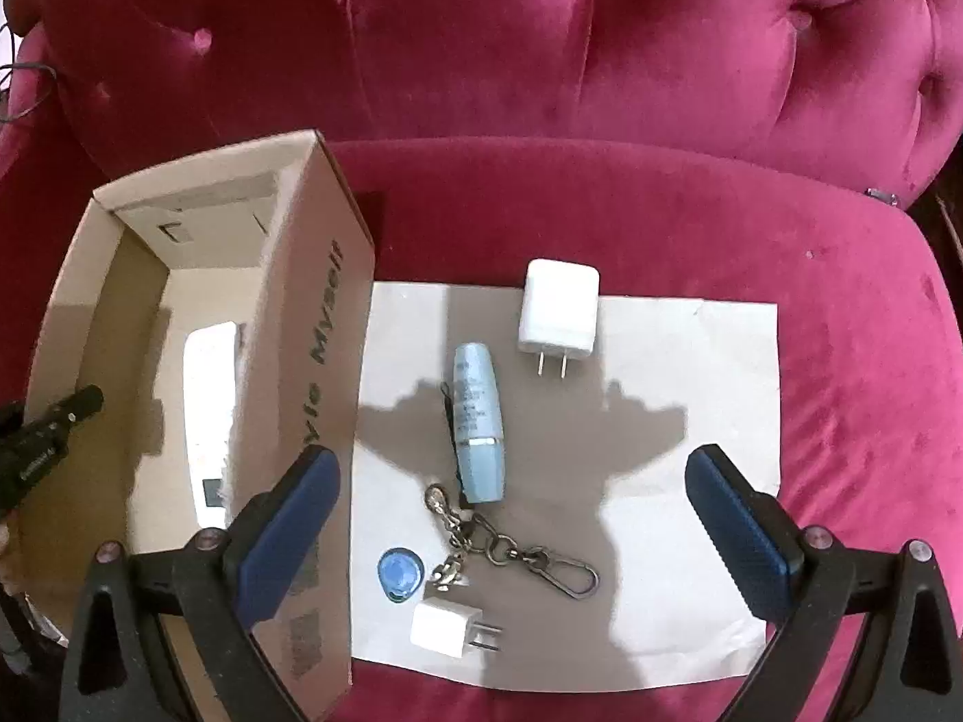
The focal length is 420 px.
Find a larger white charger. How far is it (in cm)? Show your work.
Position in the image: (558, 307)
Opposite edges: (553, 355), (567, 262)
Size in the image = √((567 − 553)² + (355 − 262)²) = 94 px
Physical size ≈ 5.4 cm
Depth = focal length × physical size ÷ size in the image = 420 × 5.4 ÷ 94 = 24.1 cm
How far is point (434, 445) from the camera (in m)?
0.234
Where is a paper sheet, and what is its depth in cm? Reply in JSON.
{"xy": [695, 345], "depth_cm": 24.7}
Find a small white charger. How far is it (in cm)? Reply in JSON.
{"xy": [448, 629], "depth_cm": 17.2}
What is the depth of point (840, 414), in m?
0.232
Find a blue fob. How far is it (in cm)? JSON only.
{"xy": [399, 573], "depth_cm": 20.5}
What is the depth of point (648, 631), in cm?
18.8
